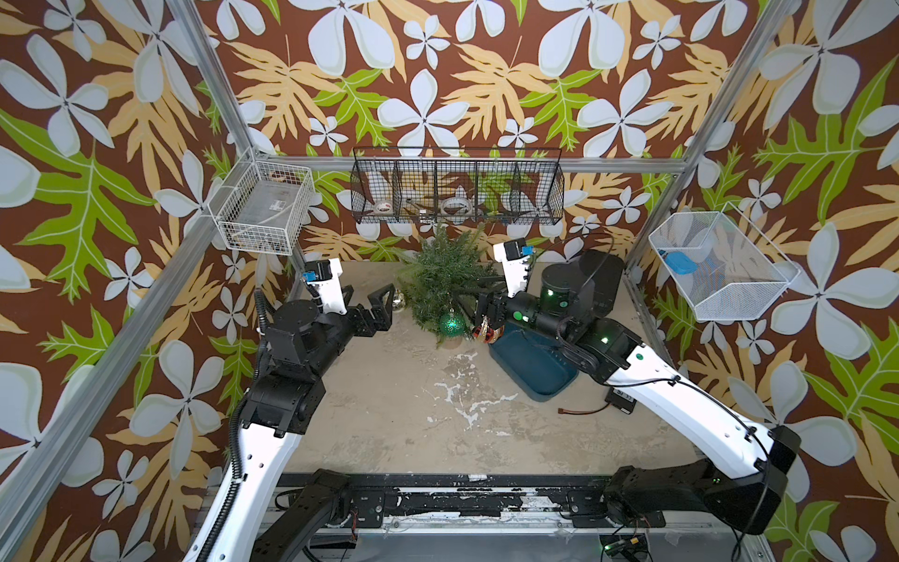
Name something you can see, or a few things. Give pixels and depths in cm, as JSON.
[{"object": "right aluminium frame post", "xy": [766, 30], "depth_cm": 71.6}, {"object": "blue object in basket", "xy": [680, 262], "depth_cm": 87.7}, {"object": "white mesh angled basket", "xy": [739, 273], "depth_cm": 79.5}, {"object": "white wire square basket", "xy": [264, 206], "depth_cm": 87.5}, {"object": "aluminium corner frame post", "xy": [194, 30], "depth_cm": 70.9}, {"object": "black base rail", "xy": [373, 501], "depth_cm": 76.4}]
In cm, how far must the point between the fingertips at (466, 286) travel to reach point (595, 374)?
26.8
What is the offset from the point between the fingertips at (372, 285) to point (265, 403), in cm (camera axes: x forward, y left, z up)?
-20.1, 9.5, -16.1
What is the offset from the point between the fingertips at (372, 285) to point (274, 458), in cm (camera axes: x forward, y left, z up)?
-22.7, 7.0, -22.0
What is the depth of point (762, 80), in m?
0.75
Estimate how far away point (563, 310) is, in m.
0.49
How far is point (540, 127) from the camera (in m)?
0.89
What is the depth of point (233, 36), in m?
0.74
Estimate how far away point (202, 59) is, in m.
0.75
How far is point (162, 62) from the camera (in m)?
0.66
